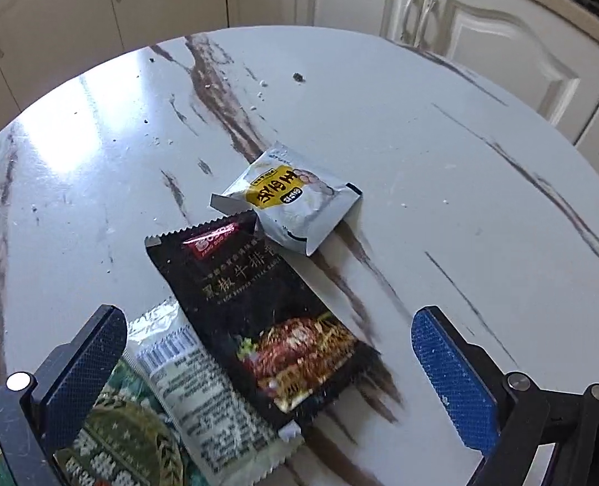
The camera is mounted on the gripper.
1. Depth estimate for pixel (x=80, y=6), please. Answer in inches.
It's roughly 27.3 in from the lens.
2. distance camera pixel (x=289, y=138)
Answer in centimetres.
Maybe 19.6 cm.
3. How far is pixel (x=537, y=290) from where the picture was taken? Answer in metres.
Its depth is about 0.154 m.
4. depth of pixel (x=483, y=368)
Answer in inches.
Approximately 2.9 in.
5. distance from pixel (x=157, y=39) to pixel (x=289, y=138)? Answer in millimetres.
I'd say 1138 mm.
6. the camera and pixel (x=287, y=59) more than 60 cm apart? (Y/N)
N
